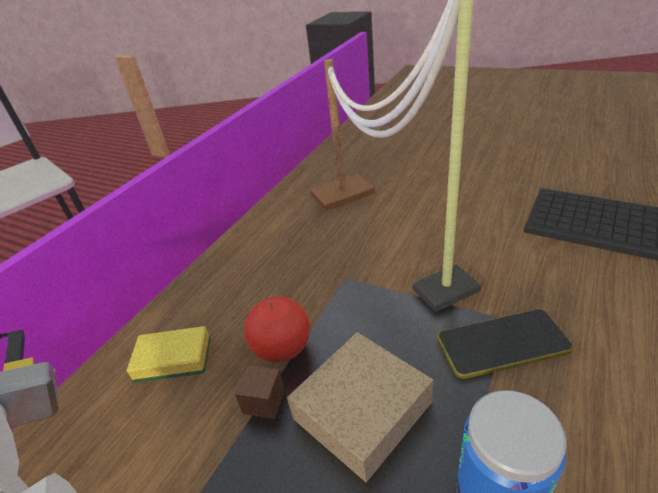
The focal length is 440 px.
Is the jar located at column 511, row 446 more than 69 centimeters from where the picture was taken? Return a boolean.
False

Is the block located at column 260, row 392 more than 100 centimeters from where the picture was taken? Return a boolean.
False

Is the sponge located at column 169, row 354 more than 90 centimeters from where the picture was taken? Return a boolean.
False

